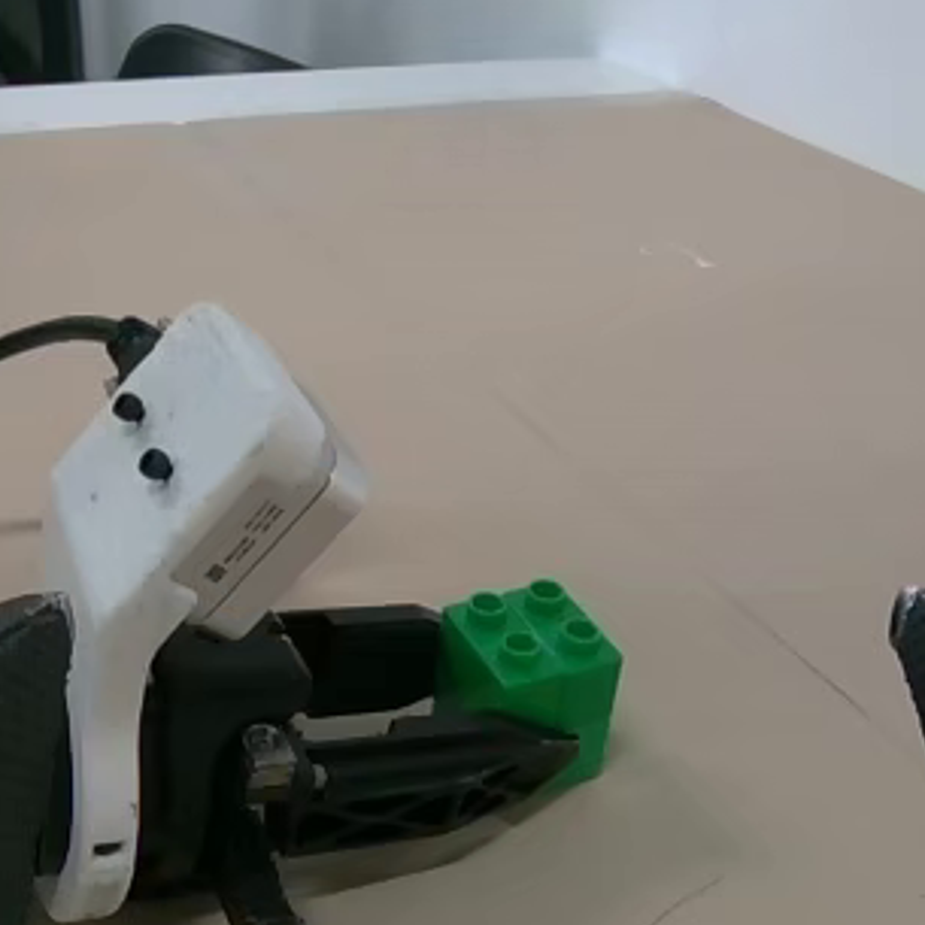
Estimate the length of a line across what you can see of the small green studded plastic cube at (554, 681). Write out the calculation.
True size ≈ 3.8 cm
Endpoints: (442, 673), (617, 687)
Apparent size = sqrt((617 - 442)^2 + (687 - 673)^2) = 176 px
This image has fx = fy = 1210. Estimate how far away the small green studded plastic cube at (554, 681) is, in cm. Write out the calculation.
Depth = focal length * true size / apparent size = 1210 * 3.8 / 176 = 26.1 cm
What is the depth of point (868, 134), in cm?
72.4
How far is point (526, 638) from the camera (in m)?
0.258
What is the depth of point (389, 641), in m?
0.269
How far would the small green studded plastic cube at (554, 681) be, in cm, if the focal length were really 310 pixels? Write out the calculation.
Depth = focal length * true size / apparent size = 310 * 3.8 / 176 = 6.7 cm
